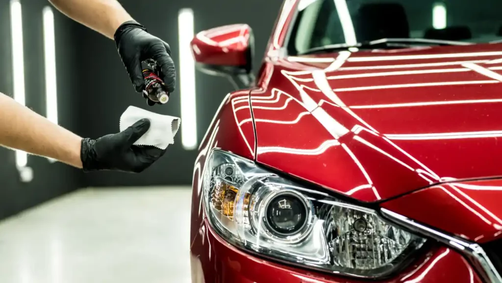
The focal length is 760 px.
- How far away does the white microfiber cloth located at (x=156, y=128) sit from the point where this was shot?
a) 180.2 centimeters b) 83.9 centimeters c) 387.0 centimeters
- a
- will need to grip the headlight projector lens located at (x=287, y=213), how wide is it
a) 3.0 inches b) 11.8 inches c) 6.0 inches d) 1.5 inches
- a
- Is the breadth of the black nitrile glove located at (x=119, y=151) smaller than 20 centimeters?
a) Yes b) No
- a
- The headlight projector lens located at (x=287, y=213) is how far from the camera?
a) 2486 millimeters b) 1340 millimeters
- b
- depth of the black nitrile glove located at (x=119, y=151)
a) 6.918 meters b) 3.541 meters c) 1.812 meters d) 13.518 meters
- c
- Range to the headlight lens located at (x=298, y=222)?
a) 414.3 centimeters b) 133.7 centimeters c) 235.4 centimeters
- b
